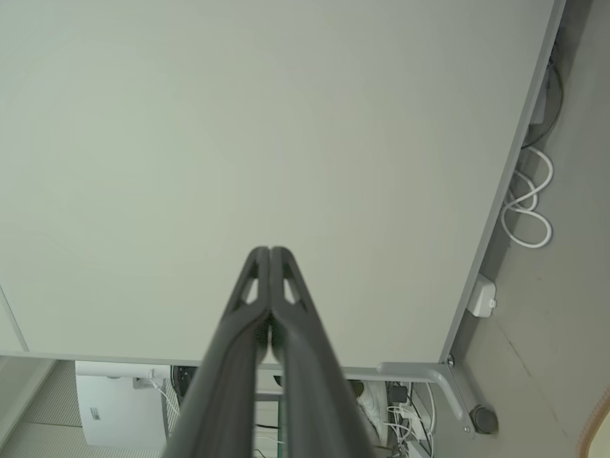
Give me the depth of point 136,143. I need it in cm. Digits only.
67.5

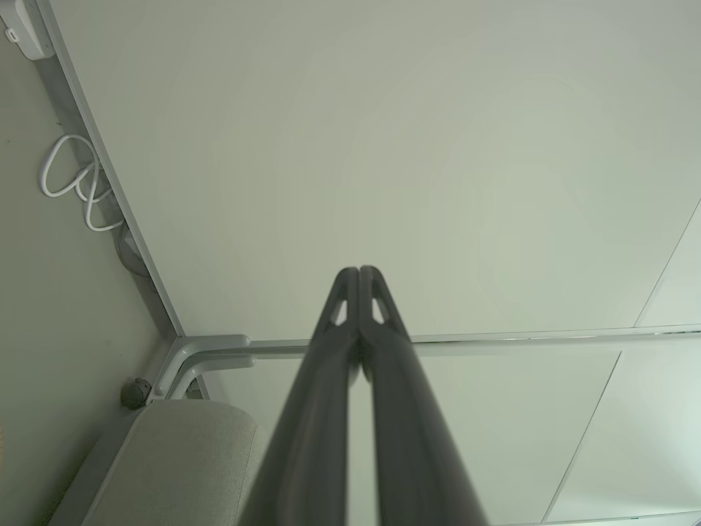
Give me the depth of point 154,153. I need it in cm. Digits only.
67.1

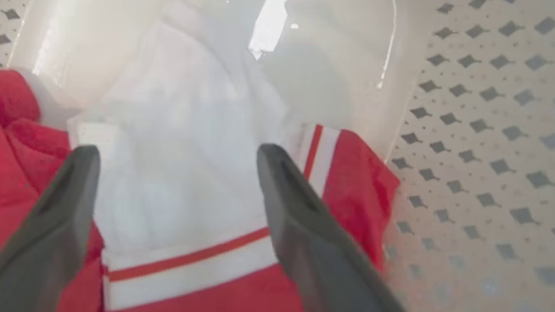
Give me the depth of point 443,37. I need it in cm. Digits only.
18.2

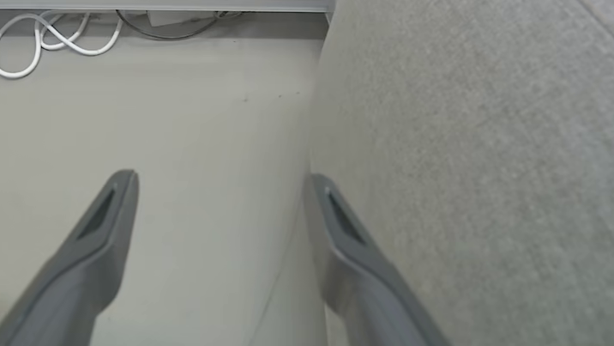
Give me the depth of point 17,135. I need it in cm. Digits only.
47.6

